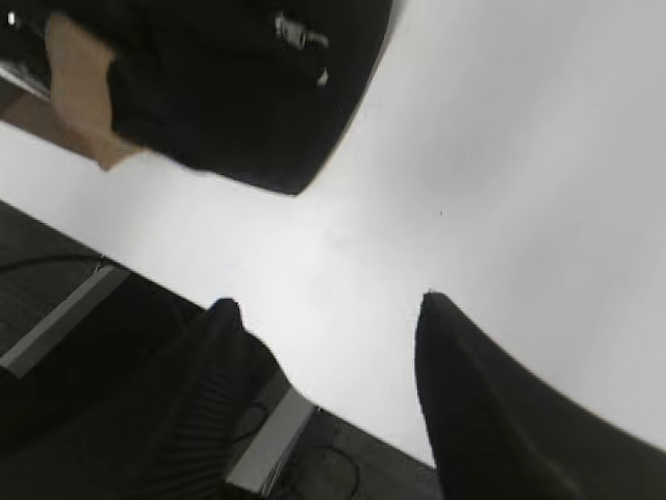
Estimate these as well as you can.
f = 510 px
Operator: I'd like to know which is nearer the camera: the spot at x=456, y=146 or the spot at x=132, y=449.
Robot: Out of the spot at x=456, y=146 and the spot at x=132, y=449, closest to the camera is the spot at x=132, y=449.
Operator: Let me know the depth of the spot at x=300, y=209. I need it in centimeters.
Robot: The distance between the lens and the spot at x=300, y=209 is 37.6 centimetres.
Operator: From this vantage point, how far off is the spot at x=645, y=122, in centimeters?
Robot: The spot at x=645, y=122 appears at a camera distance of 33.4 centimetres.
Operator: From the camera's point of view, which is nearer: the spot at x=564, y=161 or the spot at x=5, y=317?
Robot: The spot at x=564, y=161 and the spot at x=5, y=317 differ in depth, and the closer of them is the spot at x=564, y=161.
Operator: I want to know how far the spot at x=330, y=248 is from the camera. I need it in centimeters.
Robot: The z-distance from the camera to the spot at x=330, y=248 is 37.6 centimetres.
